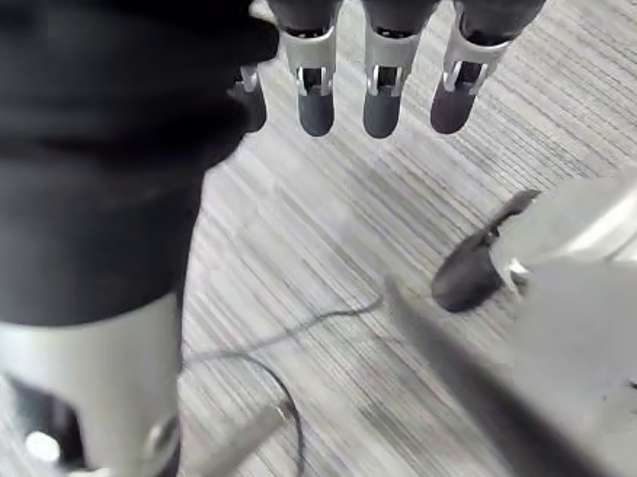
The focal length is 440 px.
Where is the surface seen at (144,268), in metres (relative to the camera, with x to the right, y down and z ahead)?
(-0.033, 0.005, 0.083)

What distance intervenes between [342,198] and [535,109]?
24.8cm

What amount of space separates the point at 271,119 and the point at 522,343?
49.9cm

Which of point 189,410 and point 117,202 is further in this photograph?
point 189,410

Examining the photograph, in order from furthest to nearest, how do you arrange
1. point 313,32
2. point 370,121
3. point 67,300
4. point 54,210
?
1. point 370,121
2. point 313,32
3. point 67,300
4. point 54,210

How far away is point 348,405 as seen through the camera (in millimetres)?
583

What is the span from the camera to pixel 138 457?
0.12 m

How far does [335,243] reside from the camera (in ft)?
1.91

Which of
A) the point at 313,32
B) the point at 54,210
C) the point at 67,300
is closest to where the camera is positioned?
the point at 54,210

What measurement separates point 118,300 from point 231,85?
5.2 cm

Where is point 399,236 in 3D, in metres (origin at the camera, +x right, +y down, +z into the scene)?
(0.102, -0.004, 0.553)

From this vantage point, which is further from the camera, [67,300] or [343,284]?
[343,284]

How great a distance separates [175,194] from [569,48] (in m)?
0.54

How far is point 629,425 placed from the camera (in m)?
0.13

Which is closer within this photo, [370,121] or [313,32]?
[313,32]

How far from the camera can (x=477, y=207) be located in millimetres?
520

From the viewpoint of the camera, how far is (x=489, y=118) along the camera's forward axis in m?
0.51

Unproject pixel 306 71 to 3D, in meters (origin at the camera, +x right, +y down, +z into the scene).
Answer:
(-0.005, -0.065, 0.168)

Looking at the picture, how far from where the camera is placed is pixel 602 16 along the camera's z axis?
0.47 metres

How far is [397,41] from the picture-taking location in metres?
0.14

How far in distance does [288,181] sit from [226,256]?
14.6cm

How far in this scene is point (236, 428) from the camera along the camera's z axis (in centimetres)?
64.0

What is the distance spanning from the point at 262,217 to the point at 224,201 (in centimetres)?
6.6
